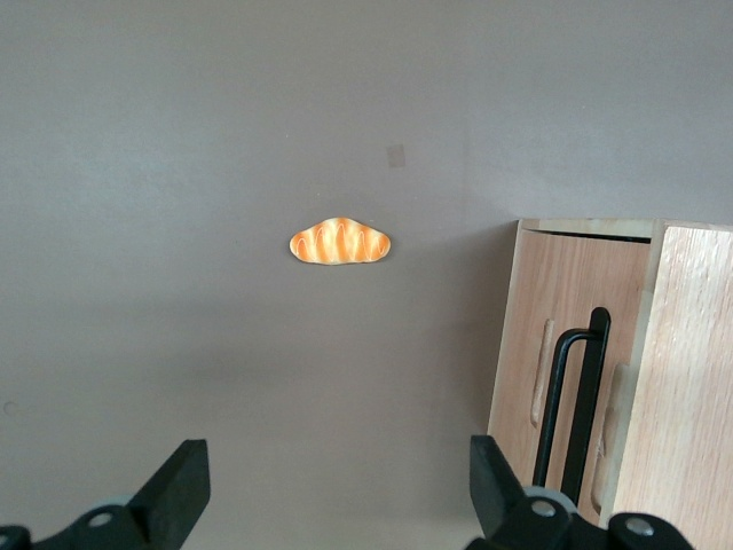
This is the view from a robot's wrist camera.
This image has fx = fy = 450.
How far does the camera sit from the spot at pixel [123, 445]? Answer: Around 0.68 m
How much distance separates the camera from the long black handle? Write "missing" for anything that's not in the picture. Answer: Around 0.39 m
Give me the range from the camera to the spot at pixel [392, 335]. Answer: Around 0.64 m
